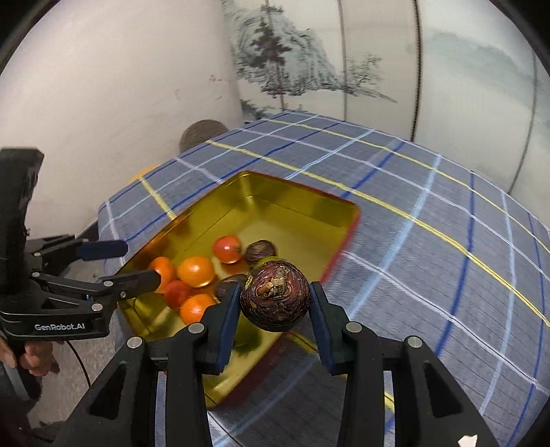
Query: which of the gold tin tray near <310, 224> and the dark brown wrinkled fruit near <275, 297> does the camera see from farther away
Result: the gold tin tray
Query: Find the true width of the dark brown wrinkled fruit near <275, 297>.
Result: 3.6 cm
